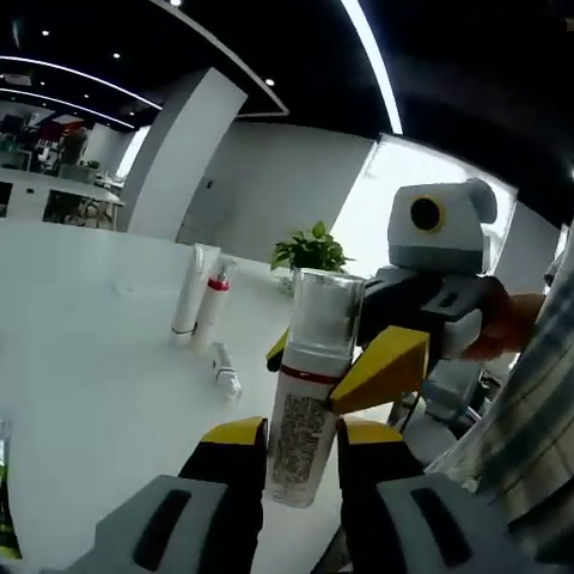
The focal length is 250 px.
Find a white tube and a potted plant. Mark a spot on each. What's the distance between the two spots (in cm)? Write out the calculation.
White tube: pixel (191, 294), depth ~ 37.5 cm
Potted plant: pixel (312, 250), depth ~ 114.8 cm
Difference in the image plane ~ 32.8 cm
Depth difference = 114.8 - 37.5 = 77.3 cm
Total distance = sqrt(difference in the image plane**2 + depth difference**2) = sqrt(32.8**2 + 77.3**2) = 84.0 cm
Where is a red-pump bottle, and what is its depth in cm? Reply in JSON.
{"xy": [214, 305], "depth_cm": 42.5}
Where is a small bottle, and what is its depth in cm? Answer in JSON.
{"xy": [225, 368], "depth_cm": 36.7}
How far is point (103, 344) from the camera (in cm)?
29.6
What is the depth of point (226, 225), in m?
3.118
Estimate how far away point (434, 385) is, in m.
1.153
